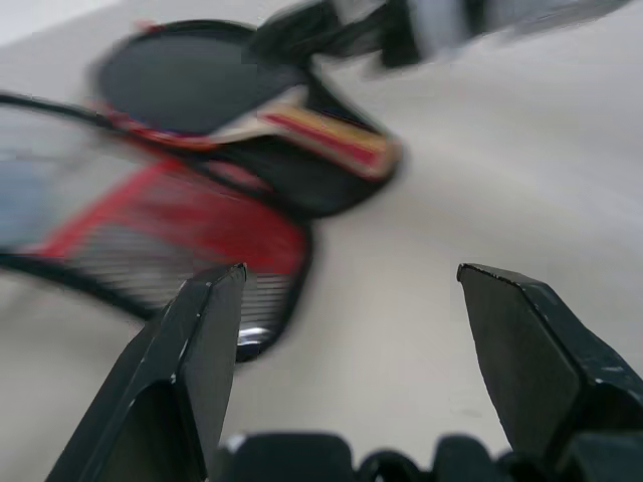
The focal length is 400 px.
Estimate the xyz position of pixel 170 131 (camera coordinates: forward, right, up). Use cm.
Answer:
(27.6, -10.6, 7.9)

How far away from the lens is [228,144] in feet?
0.90

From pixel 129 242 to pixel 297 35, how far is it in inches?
5.68

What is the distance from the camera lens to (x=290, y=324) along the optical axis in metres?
0.21

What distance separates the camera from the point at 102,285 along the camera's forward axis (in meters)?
0.17

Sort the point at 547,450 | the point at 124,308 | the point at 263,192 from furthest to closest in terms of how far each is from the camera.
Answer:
1. the point at 263,192
2. the point at 124,308
3. the point at 547,450

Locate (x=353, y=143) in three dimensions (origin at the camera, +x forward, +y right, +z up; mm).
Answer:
(262, 21, 66)

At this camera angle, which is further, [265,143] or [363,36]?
[265,143]

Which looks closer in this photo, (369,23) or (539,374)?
(539,374)

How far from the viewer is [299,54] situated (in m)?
0.23

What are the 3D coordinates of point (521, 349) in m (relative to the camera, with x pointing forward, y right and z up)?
(0.073, 0.037, -0.020)

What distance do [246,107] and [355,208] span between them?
0.12 m

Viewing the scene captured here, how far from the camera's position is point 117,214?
0.669 feet

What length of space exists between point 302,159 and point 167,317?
219 mm

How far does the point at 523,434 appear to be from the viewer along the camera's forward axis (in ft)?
0.23

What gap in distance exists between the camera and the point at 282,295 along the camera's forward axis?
0.21 metres

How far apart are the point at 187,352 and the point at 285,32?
0.21 m

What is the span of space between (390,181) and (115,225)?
6.85 inches

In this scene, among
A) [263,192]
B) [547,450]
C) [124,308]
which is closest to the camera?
[547,450]

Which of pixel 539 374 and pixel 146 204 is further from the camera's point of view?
pixel 146 204

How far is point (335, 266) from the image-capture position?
0.23m

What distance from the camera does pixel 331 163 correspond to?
0.28m
